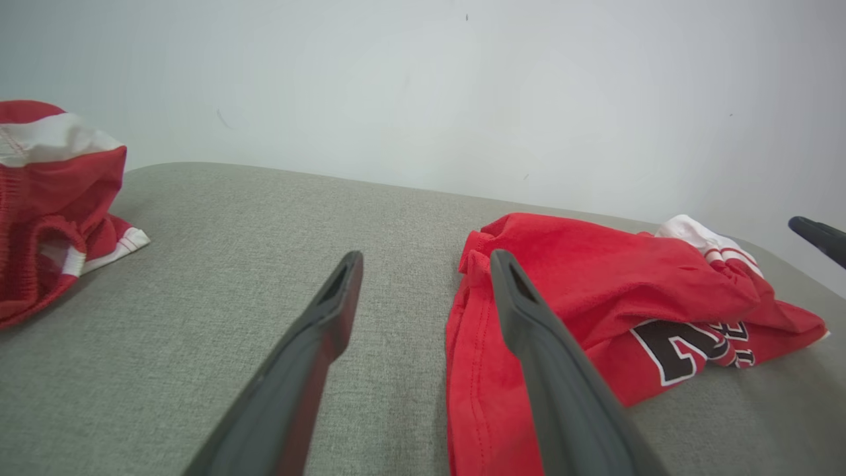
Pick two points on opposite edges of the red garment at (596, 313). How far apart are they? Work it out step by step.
True span ≈ 13.9 cm
Opposite edges: (550, 216), (639, 401)
Span in the image = sqrt((639 - 550)^2 + (401 - 216)^2) = 205 px
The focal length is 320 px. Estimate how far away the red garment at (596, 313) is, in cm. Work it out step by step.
Depth = focal length * true span / span in the image = 320 * 13.9 / 205 = 21.7 cm
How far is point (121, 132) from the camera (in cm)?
54.3
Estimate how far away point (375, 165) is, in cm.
59.2
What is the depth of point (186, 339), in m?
0.19
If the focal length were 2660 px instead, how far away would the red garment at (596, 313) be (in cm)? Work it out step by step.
Depth = focal length * true span / span in the image = 2660 * 13.9 / 205 = 180.4 cm
